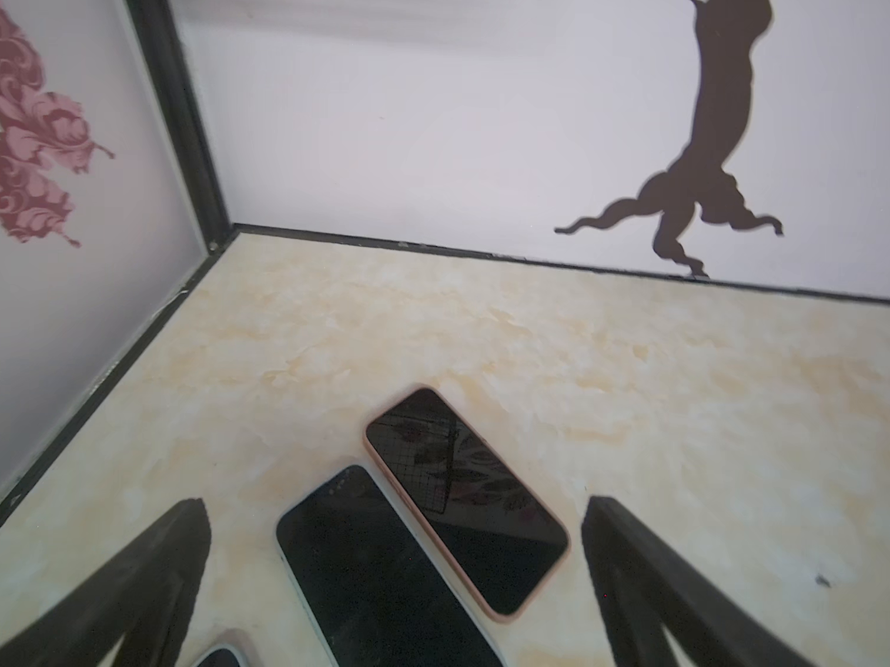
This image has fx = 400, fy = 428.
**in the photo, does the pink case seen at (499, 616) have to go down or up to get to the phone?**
up

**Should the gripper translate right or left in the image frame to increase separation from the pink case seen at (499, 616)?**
left

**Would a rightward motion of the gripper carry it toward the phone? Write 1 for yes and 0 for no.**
1

